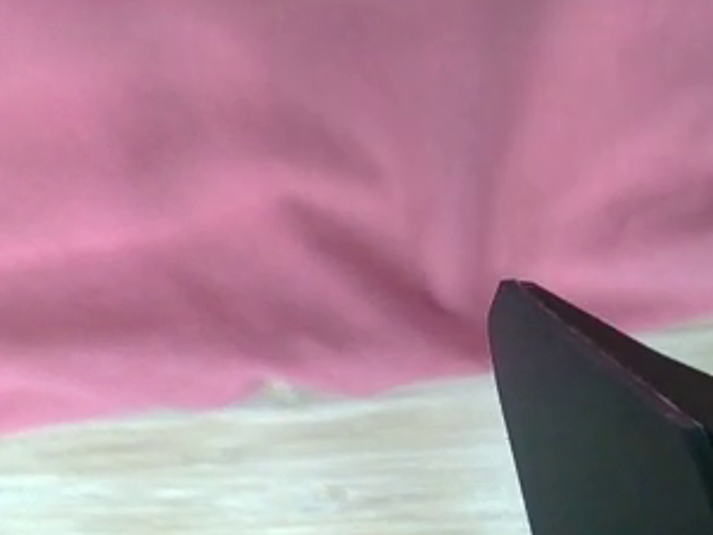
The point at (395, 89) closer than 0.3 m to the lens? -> yes
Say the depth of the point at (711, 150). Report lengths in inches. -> 7.8 in
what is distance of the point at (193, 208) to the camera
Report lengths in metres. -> 0.224 m
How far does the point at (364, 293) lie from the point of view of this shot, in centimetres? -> 22.8 cm
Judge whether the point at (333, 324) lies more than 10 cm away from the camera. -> yes
